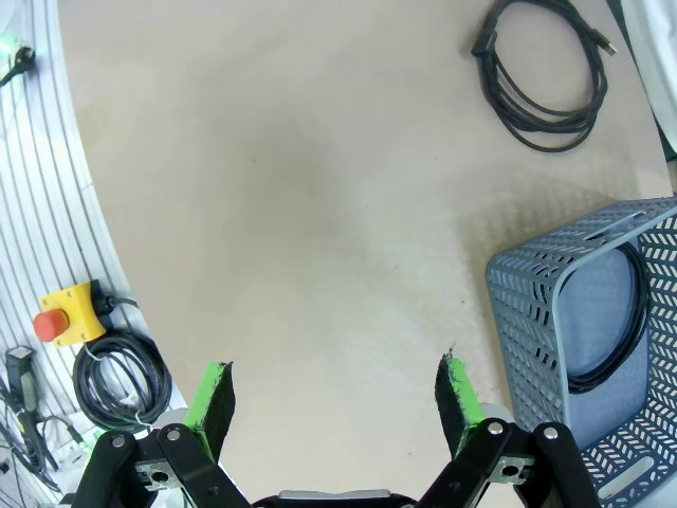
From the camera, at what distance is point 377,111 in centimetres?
30.5

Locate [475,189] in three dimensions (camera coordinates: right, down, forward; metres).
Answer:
(0.121, -0.064, 0.318)

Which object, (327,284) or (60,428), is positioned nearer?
(327,284)

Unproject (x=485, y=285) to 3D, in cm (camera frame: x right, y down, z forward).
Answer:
(13.4, 2.1, 33.0)

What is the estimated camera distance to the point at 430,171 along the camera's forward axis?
1.030 ft

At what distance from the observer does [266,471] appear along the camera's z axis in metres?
0.345

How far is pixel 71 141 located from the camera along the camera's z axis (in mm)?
421

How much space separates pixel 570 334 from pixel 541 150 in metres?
0.188

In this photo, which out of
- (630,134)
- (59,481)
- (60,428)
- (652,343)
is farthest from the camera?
(60,428)

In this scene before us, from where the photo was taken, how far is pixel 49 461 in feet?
1.406

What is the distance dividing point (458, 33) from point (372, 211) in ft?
0.622

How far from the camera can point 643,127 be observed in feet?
1.048

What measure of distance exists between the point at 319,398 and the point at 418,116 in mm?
266

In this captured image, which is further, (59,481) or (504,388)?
(59,481)

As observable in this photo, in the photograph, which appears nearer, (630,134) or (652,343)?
(630,134)

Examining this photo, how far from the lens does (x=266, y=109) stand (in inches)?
11.80

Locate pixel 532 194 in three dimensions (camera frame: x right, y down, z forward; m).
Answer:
(0.182, -0.063, 0.322)

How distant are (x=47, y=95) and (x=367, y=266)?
52.7cm

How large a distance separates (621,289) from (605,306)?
0.029m

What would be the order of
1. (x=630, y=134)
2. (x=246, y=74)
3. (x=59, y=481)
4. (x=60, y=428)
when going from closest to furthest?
(x=246, y=74), (x=630, y=134), (x=59, y=481), (x=60, y=428)

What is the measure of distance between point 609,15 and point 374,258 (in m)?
0.414

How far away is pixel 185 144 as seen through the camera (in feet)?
0.982

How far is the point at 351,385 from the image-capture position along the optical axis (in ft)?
1.101
